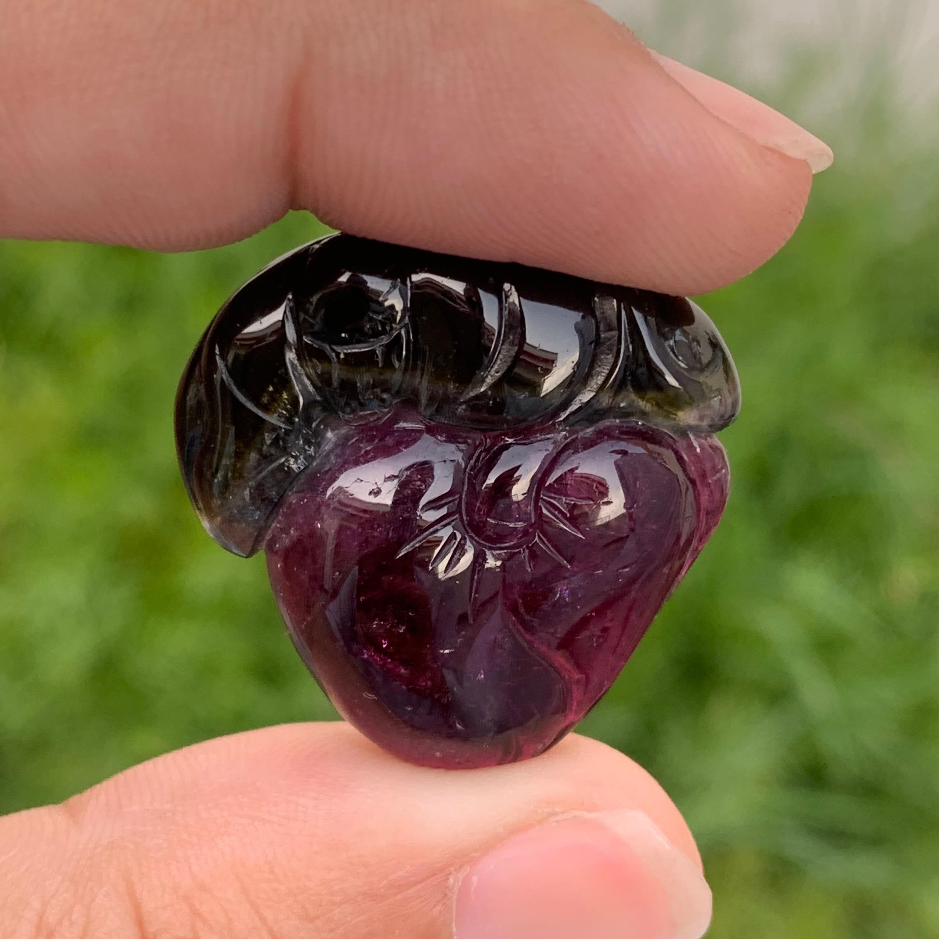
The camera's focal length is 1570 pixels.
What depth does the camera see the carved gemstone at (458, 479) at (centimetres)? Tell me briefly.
Estimated at 8.2 cm.
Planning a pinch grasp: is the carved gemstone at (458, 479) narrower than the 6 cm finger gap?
Yes.
